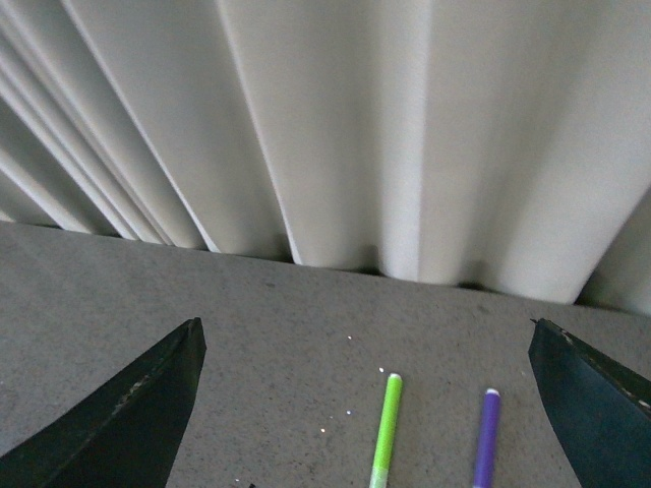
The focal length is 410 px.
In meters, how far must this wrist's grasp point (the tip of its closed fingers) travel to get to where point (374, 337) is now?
0.409

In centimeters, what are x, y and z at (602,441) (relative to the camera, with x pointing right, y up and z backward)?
(5.3, -3.7, -7.7)

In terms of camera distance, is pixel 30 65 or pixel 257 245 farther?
pixel 257 245

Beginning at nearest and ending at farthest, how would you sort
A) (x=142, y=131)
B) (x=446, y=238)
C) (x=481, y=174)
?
(x=481, y=174), (x=142, y=131), (x=446, y=238)

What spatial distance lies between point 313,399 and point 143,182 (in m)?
0.336

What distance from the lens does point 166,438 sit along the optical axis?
8.2 cm

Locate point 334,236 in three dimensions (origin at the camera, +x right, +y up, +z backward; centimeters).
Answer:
(1.2, 1.7, -51.9)

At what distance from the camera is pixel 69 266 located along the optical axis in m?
0.640

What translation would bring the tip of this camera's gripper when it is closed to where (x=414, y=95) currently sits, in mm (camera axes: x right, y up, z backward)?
(61, 142, -215)

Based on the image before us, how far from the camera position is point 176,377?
0.277 ft

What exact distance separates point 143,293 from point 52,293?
0.494ft

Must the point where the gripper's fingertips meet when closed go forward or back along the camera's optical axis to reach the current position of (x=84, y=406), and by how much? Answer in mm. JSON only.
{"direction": "back", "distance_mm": 33}

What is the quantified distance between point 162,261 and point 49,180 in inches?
8.05

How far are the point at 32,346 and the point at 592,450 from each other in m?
0.657

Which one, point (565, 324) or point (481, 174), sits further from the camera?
point (565, 324)

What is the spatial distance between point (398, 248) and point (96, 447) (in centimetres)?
45.2

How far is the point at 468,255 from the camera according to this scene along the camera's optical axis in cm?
49.1

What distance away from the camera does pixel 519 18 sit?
26.9 cm

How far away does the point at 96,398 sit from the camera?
0.070m

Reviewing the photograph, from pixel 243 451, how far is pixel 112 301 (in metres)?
0.304

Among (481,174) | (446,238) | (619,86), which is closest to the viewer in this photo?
(619,86)

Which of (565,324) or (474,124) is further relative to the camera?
(565,324)

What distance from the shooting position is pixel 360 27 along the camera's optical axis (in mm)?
310

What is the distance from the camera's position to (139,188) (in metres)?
0.511

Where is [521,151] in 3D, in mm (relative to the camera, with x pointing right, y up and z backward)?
(176, 88, -362)

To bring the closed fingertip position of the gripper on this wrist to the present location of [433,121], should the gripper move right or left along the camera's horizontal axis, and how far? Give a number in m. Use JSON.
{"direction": "right", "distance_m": 0.080}

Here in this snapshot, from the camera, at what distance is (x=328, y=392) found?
0.459 metres
